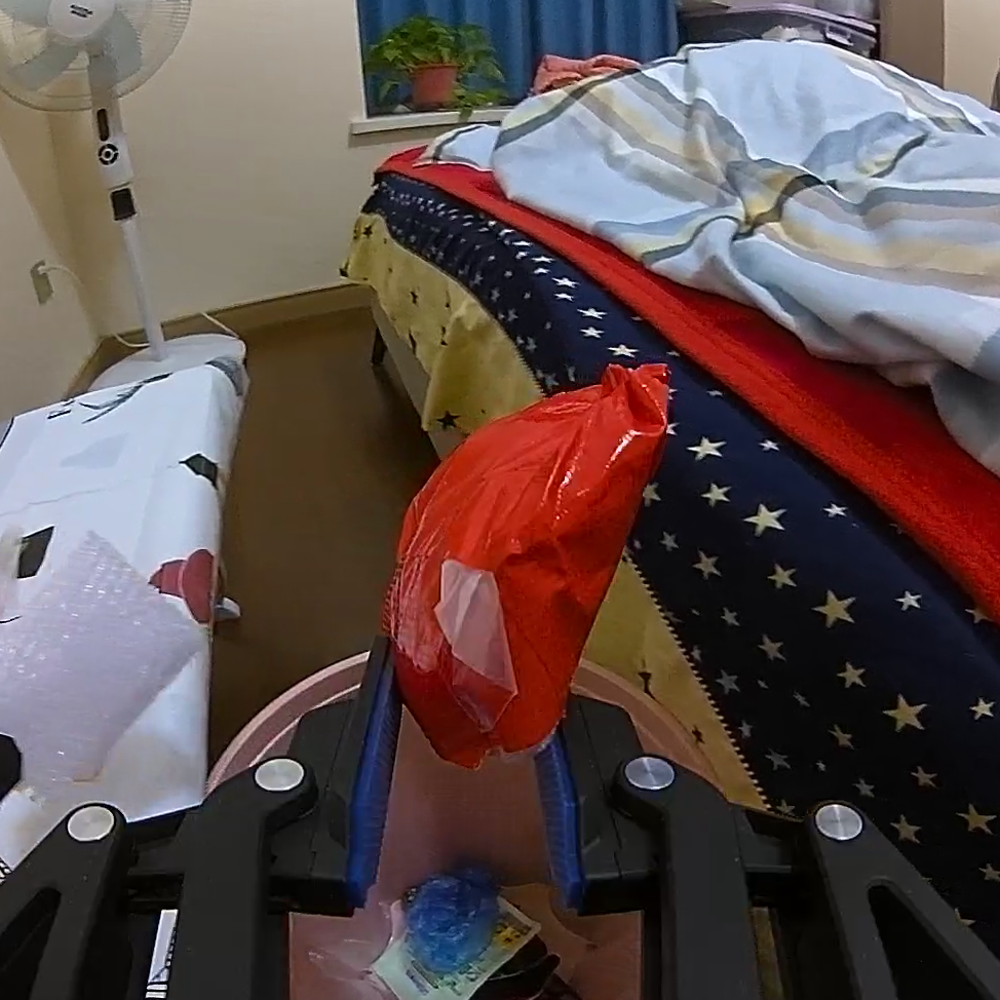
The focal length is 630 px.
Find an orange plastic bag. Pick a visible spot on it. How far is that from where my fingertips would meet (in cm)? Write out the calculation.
Where the fingertips would meet: pixel (466, 679), depth ~ 12.9 cm
Orange plastic bag: pixel (515, 532), depth ~ 8.6 cm
Ahead = object depth - fingertip depth = 8.6 - 12.9 = -4.3 cm
Right of the fingertips ~ 0.6 cm
Down from the fingertips ~ -3.3 cm
Distance = sqrt(ahead**2 + right**2 + down**2) = sqrt((-4.3)**2 + 0.6**2 + (-3.3)**2) = 5.5 cm
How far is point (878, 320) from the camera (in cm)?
17.7
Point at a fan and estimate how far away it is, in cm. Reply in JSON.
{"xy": [65, 32], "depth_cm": 72.5}
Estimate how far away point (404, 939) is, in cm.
40.1
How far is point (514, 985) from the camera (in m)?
0.356
